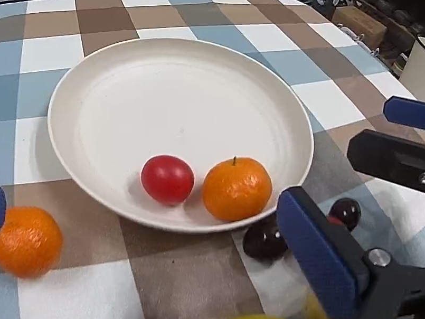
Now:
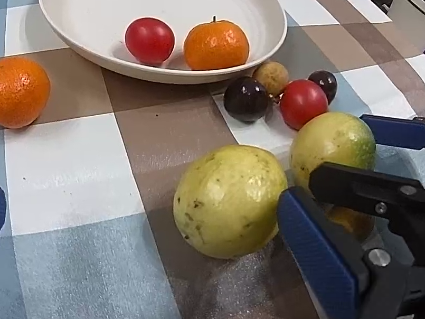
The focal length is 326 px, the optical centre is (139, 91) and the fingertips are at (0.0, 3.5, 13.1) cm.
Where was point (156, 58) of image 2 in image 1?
[173, 200]
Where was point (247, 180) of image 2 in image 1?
out of view
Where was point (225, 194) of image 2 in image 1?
out of view
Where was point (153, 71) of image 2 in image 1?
[171, 221]
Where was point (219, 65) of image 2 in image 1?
[239, 216]
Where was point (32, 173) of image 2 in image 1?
out of view
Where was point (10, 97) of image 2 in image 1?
[21, 256]
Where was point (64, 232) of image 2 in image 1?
out of view
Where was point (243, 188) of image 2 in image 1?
out of view
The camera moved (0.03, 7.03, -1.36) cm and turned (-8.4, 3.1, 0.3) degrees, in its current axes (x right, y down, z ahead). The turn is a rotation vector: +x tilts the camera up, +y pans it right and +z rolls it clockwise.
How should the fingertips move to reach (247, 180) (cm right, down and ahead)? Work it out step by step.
Match in image 1: out of view, so can't triangulate
Depth by eye ≈ 13.9 cm
Right of the camera ≈ 4.9 cm
Down from the camera ≈ 4.0 cm
Offset = (right, down, depth) - fingertips = (4.9, 4.0, 13.9) - (0.0, 3.5, 13.1) = (4.9, 0.5, 0.8) cm
Between the fingers? maybe
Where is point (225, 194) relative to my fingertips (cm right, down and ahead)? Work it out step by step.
Match in image 1: out of view, so can't triangulate
Depth by eye ≈ 13.6 cm
Right of the camera ≈ 3.8 cm
Down from the camera ≈ 4.5 cm
Offset = (right, down, depth) - fingertips = (3.8, 4.5, 13.6) - (0.0, 3.5, 13.1) = (3.8, 1.0, 0.5) cm
Between the fingers? maybe
